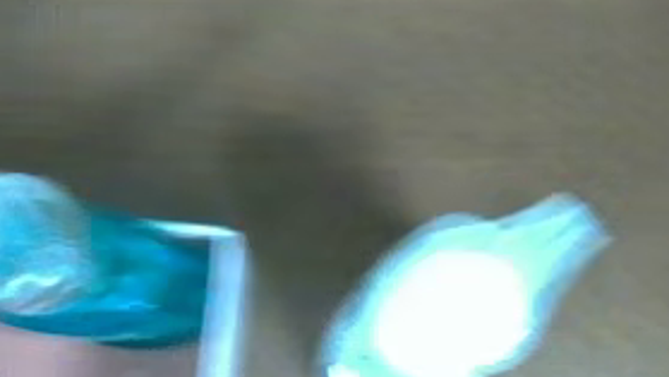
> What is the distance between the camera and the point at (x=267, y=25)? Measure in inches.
15.6 in
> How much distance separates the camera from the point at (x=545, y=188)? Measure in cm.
38.0 cm
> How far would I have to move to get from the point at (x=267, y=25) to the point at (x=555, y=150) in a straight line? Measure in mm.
159 mm
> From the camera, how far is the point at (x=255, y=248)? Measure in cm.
36.8 cm
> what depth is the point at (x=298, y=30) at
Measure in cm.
39.5 cm
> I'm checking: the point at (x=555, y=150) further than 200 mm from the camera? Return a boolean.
True
